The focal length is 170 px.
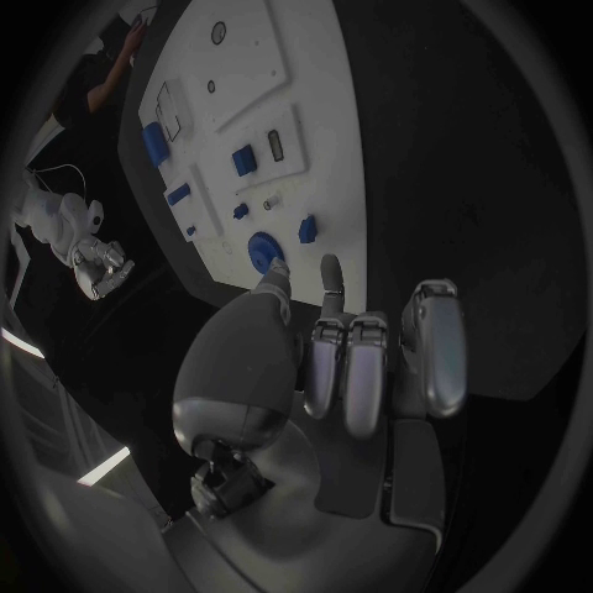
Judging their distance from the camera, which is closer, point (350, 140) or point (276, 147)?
point (350, 140)

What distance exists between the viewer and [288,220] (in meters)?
0.196

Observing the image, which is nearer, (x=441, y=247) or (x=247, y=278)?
(x=441, y=247)

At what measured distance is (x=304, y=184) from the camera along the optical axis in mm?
158

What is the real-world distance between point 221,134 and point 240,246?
0.150 metres

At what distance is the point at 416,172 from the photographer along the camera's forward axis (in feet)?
0.343

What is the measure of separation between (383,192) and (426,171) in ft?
0.141

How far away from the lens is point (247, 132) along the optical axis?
0.136 metres

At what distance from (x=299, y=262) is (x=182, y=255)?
0.459 metres

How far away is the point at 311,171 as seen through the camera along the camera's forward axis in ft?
0.477

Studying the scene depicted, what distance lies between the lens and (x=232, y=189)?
19.3cm

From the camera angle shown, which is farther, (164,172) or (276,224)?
(164,172)

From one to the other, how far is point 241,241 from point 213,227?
56mm

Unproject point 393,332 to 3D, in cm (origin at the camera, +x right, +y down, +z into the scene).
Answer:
(14.2, 4.2, 22.5)

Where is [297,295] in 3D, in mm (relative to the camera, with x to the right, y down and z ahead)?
(-3, -2, 275)

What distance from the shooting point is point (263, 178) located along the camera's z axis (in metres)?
0.165

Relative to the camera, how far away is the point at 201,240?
32.8 cm

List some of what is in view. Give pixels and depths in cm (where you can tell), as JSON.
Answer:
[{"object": "task board", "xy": [309, 74]}, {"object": "blue block", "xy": [242, 157], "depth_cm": 14.2}]
